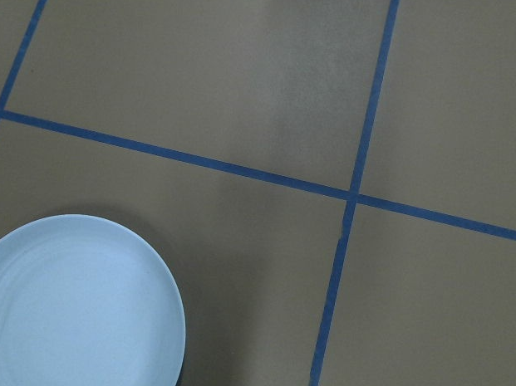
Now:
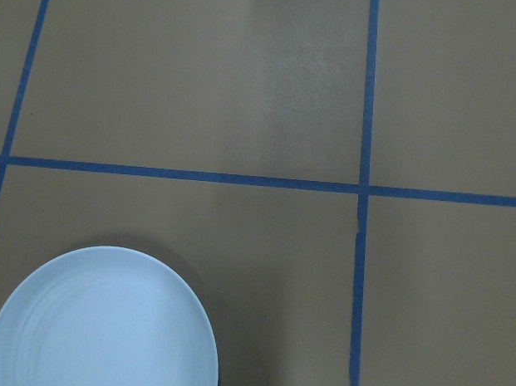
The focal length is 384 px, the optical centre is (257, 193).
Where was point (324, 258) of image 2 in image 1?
[304, 258]
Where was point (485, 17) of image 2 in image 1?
[498, 45]
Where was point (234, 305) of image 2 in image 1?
[209, 291]
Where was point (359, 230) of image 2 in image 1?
[342, 236]
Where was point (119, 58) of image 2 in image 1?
[129, 28]
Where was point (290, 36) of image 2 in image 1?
[304, 33]
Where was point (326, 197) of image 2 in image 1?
[314, 199]
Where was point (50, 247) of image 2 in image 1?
[33, 208]
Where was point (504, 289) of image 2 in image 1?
[472, 313]
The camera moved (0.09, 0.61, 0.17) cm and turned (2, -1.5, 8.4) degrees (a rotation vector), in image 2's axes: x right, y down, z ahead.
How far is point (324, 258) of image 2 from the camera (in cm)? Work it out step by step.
In image 1: (304, 258)
Lens distortion: small
Without the rotation = (304, 258) rotated by (-2, 1.5, -8.4) degrees = (325, 264)
Shift in y = 264 − 258 = 6 px, too small to triangulate
Depth ≈ 38.6 cm
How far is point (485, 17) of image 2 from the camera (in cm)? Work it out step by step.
In image 1: (498, 45)
Lens distortion: small
Without the rotation = (498, 45) rotated by (-2, 1.5, -8.4) degrees = (485, 24)
Shift in y = 24 − 17 = 7 px, too small to triangulate
Depth ≈ 42.7 cm
